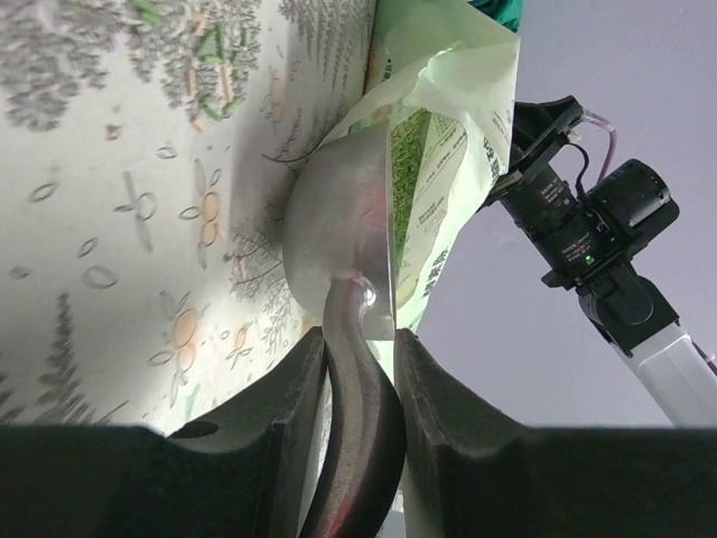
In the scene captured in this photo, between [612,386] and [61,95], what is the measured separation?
85.5 centimetres

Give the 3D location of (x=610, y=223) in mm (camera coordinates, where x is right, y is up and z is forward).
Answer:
(227, 41, 427)

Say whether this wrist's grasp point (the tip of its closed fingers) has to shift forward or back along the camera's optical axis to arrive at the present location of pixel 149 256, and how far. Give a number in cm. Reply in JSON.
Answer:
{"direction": "back", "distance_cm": 3.1}

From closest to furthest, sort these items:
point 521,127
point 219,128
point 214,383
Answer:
point 219,128, point 214,383, point 521,127

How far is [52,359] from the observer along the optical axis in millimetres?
93

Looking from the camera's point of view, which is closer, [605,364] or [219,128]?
[219,128]

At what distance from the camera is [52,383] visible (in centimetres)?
9.4

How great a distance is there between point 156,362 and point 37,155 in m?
0.064

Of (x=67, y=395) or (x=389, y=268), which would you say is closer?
(x=67, y=395)

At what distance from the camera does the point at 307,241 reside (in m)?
0.163

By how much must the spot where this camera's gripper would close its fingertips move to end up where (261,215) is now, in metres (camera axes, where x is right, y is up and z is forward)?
(-0.038, 0.041, 0.035)

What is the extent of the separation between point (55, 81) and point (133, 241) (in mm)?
38

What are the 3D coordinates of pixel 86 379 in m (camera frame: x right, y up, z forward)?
(-0.058, -0.024, 0.103)

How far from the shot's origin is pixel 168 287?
129mm

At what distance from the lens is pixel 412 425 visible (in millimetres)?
89

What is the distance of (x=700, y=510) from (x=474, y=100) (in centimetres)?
20.6

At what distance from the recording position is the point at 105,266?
0.104 meters

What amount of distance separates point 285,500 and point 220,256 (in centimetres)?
9.8

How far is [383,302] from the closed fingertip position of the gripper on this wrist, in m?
0.013

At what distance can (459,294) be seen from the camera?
0.788 metres

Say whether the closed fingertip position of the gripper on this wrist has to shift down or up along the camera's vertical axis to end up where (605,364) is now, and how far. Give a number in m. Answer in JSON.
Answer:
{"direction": "down", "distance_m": 0.134}

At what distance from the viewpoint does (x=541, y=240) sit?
453mm

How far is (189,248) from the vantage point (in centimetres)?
13.7

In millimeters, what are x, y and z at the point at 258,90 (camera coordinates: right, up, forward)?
(-34, 61, 164)

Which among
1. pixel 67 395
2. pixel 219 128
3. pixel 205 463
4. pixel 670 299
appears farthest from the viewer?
pixel 670 299

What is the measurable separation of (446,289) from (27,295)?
736mm

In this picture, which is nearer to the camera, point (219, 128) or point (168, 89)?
point (168, 89)
